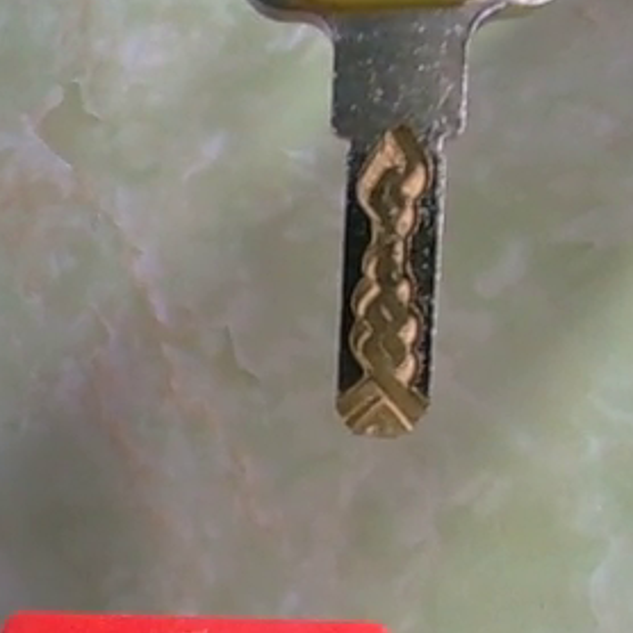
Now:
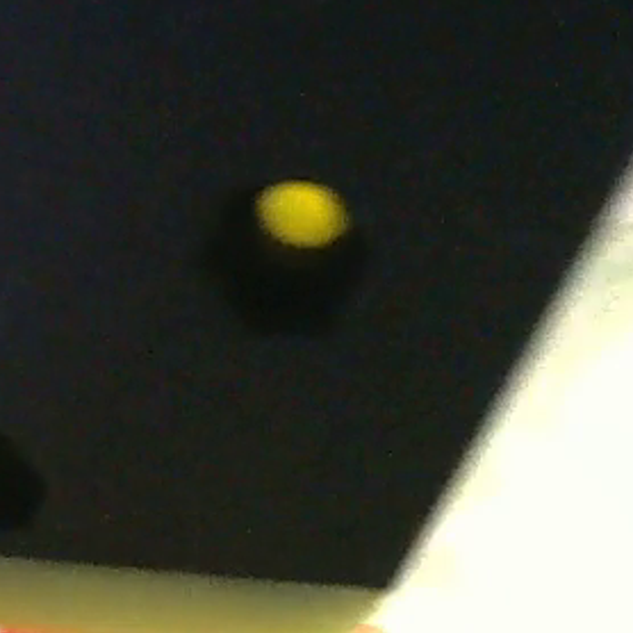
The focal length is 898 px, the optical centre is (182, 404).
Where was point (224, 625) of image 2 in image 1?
moved
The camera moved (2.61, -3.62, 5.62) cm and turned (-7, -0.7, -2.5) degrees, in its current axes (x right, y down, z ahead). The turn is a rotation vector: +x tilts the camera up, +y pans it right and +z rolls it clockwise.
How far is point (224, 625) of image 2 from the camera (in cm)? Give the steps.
Same point in image 1: it moved, so can't triangulate
Depth by eye ≈ 4.2 cm
